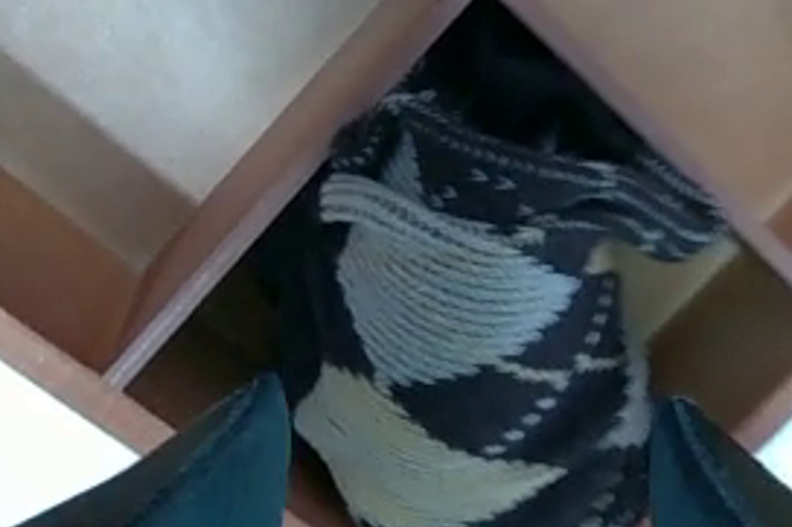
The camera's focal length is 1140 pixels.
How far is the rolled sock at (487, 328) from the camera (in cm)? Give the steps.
True size: about 7.3 cm
Edge pixels: (338, 488), (654, 150)
Apparent size = sqrt((654 - 338)^2 + (488 - 150)^2) = 463 px
Distance = focal length * true size / apparent size = 1140 * 7.3 / 463 = 18.0 cm
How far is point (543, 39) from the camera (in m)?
0.17
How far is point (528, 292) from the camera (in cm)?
16.1
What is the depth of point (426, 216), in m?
0.16
